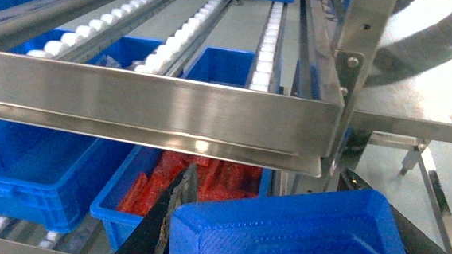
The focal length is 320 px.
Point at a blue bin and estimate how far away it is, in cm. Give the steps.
Position in the image: (324, 242)
Edge pixels: (169, 242), (401, 242)
Span in pixels = 401 − 169 = 232 px
Actual span ≈ 4.6 cm
Distance = focal length × actual span / span in pixels = 320 × 4.6 / 232 = 6.3 cm
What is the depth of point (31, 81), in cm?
35.9
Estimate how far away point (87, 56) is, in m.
0.492
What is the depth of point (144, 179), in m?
0.812
